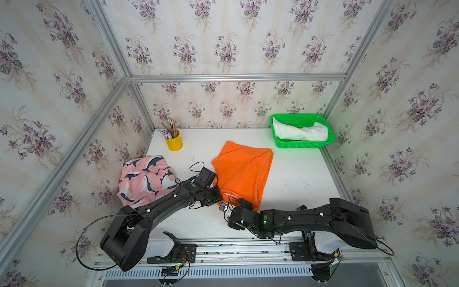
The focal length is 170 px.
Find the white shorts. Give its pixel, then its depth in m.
(317, 131), 1.097 m
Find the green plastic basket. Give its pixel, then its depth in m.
(299, 121), 1.228 m
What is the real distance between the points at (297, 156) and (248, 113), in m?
0.427
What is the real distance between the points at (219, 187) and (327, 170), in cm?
66.6
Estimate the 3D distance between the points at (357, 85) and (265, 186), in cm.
73.2
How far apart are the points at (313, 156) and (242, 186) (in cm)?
49.3
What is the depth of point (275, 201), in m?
0.904
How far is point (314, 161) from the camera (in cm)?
106.5
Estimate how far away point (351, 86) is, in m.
0.973
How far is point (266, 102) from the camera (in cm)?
113.0
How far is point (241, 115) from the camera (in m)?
1.200
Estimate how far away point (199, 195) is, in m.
0.621
